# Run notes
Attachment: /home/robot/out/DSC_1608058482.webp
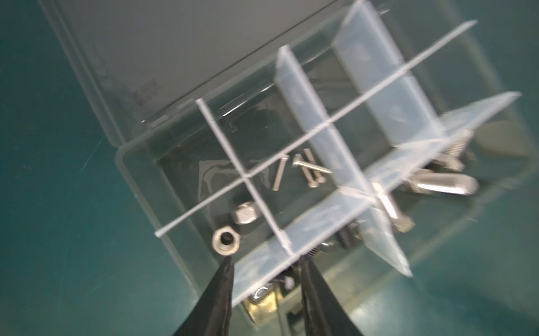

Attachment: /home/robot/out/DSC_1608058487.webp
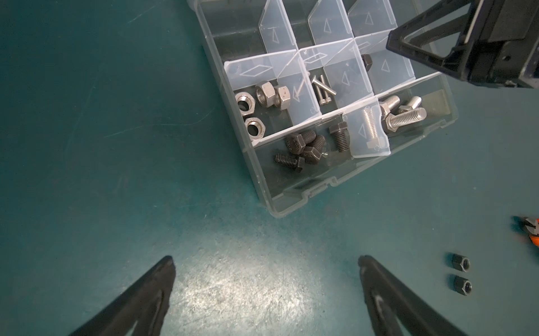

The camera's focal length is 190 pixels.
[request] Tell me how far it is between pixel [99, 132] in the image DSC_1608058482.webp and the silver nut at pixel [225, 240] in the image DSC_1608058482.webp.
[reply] 0.156m
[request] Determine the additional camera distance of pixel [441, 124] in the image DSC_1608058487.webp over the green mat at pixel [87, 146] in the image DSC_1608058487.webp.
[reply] 0.077m
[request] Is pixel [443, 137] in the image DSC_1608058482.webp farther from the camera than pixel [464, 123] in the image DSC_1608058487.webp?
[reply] nope
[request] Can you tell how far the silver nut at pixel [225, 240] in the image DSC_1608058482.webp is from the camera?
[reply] 0.182m
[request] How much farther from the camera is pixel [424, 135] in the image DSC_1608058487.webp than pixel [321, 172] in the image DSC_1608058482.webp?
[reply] 0.042m
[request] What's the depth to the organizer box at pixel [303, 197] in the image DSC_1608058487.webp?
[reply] 0.176m
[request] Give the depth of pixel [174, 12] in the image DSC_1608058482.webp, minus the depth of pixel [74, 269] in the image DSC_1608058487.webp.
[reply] 0.029m
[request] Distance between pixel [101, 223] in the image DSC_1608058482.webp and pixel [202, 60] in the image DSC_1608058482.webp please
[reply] 0.176m
